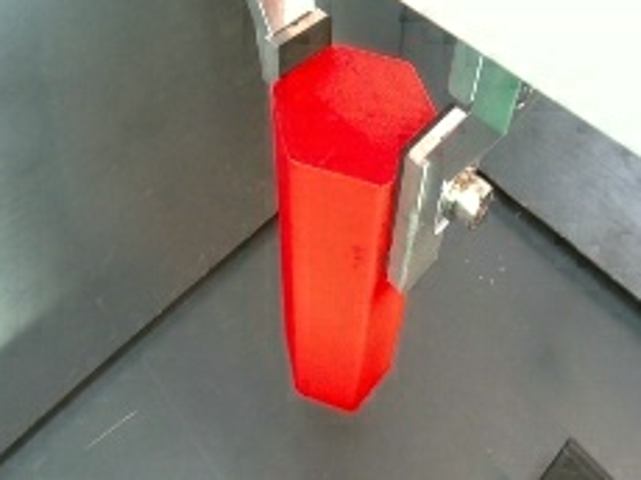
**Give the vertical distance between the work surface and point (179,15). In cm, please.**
Its height is 9.2 cm.

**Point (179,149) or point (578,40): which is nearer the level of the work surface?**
It's point (179,149).

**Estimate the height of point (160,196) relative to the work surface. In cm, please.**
Its height is 4.3 cm.

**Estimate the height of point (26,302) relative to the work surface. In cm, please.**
Its height is 4.2 cm.

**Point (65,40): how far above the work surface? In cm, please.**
It's 10.2 cm up.

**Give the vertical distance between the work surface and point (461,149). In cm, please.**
Its height is 17.0 cm.

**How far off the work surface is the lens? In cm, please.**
The camera is at 24.1 cm.

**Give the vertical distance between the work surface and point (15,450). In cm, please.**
Its height is 0.0 cm.

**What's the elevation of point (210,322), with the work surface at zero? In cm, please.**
It's 0.0 cm up.

